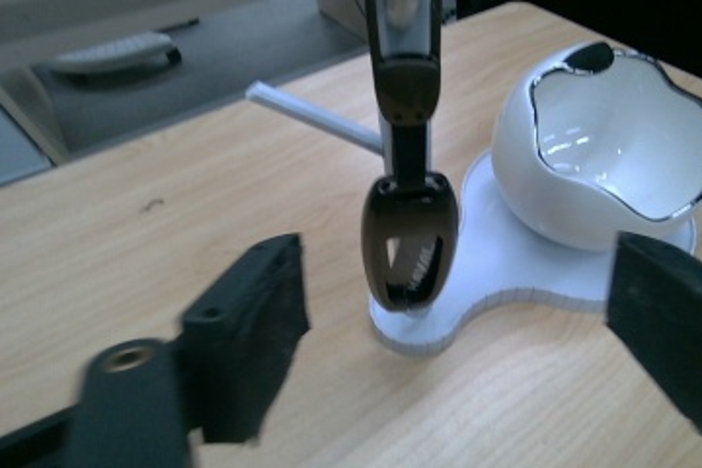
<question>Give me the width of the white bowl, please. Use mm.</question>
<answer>That'd be about 122 mm.</answer>
